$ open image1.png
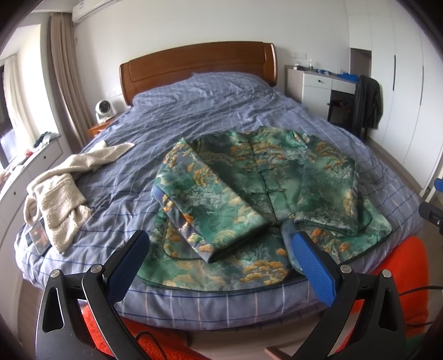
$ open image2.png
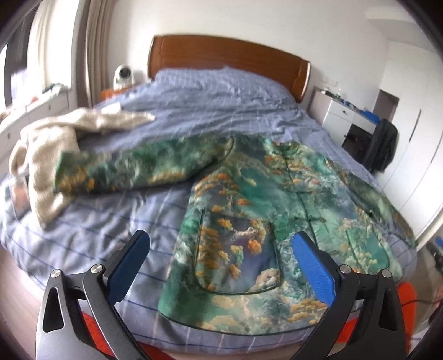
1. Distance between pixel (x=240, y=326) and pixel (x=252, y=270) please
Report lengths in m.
0.088 metres
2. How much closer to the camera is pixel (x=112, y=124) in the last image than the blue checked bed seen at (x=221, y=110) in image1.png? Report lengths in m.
0.535 metres
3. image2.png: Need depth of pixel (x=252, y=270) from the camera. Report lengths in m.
0.227 metres
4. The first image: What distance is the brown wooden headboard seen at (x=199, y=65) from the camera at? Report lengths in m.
1.514 metres
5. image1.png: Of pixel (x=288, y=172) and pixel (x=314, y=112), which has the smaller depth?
pixel (x=288, y=172)
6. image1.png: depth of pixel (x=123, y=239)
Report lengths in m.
0.332 metres
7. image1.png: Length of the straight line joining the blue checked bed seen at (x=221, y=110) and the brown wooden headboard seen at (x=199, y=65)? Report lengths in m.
0.984 metres
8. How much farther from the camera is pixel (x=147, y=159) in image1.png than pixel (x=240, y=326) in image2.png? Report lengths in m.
0.422 metres
